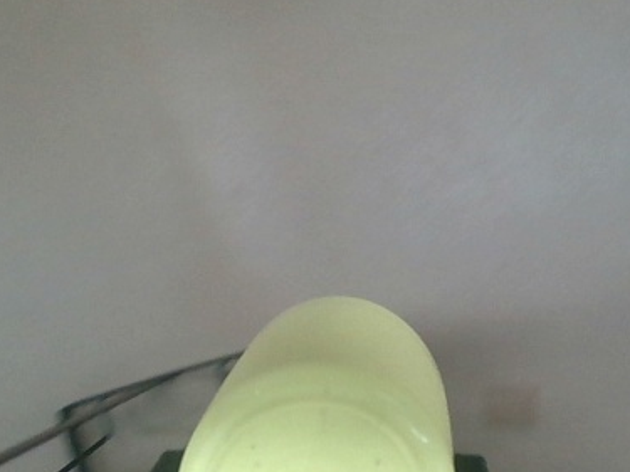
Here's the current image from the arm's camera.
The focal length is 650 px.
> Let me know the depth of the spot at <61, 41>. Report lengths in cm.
42 centimeters
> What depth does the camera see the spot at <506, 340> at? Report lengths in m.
0.36 meters
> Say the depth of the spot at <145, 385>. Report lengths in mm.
401 millimeters
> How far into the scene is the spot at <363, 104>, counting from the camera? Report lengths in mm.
382 millimeters
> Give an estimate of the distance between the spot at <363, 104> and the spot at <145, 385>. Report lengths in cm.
21 centimeters
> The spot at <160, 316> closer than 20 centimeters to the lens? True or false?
False
